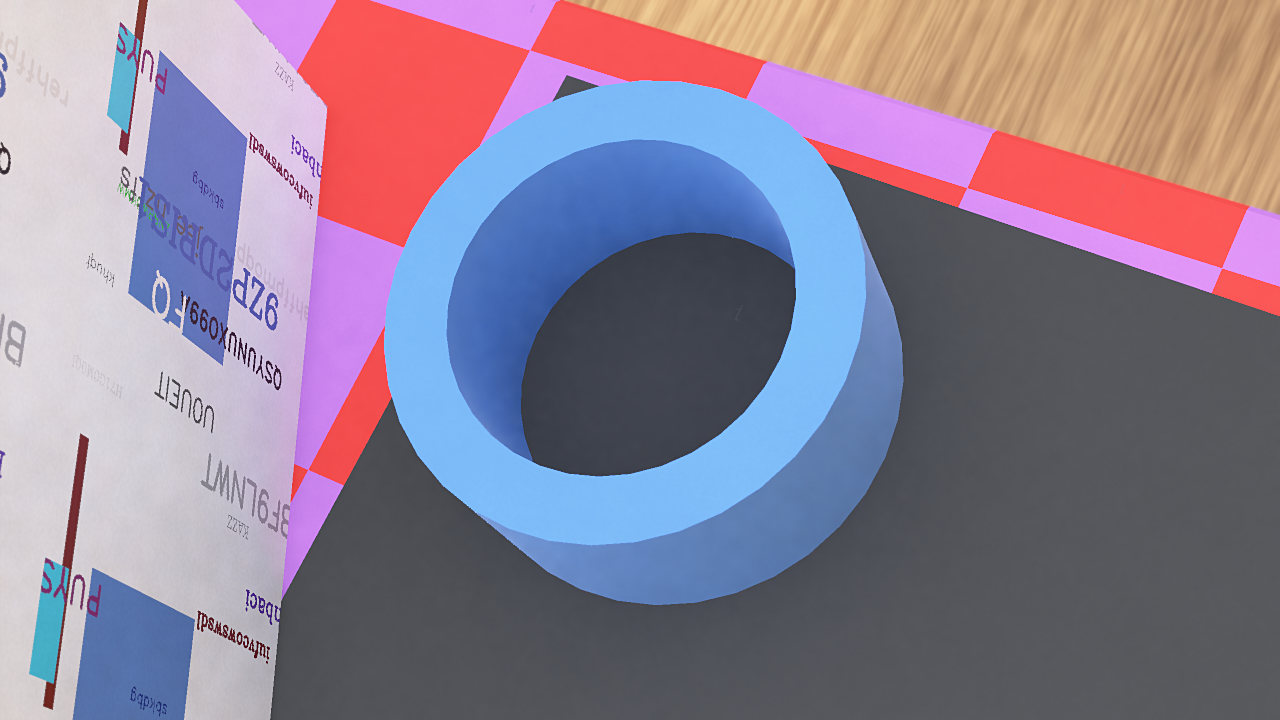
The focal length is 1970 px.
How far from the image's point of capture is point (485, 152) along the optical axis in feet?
1.423

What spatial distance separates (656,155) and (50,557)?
6.01 inches

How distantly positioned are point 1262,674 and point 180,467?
22.7 centimetres

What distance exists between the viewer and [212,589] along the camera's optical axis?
43.0 centimetres

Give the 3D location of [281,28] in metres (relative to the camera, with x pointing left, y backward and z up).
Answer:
(0.095, -0.524, 0.088)

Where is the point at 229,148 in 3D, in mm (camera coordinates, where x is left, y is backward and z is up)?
(94, -454, 49)

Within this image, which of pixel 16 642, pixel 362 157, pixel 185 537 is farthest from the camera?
pixel 362 157

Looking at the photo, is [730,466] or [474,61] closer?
[730,466]

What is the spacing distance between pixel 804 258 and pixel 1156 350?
0.272ft

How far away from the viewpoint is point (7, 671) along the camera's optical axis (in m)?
0.354

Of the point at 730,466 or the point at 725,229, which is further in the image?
the point at 725,229

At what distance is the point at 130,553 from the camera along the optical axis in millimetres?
398

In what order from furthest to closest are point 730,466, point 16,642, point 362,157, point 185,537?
point 362,157 > point 185,537 > point 730,466 > point 16,642

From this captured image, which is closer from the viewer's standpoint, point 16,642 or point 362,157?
point 16,642

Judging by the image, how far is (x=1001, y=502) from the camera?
0.423 meters

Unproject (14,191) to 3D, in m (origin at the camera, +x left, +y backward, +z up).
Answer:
(0.117, -0.368, 0.031)

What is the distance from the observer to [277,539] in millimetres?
462

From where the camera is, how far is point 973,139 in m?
0.456

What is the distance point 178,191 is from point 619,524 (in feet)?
0.407

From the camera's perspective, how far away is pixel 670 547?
39.7 cm

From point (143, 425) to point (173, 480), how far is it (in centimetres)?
1.6

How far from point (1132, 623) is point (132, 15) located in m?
0.244

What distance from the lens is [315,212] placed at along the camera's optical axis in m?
0.497
